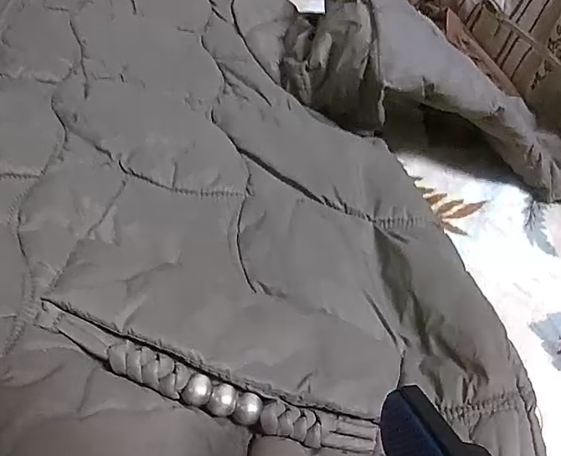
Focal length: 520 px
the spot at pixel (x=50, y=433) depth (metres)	0.135
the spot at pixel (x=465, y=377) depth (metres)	0.195
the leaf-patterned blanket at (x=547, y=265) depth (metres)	0.353
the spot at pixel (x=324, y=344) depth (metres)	0.195
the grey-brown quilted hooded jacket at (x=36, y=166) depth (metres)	0.215
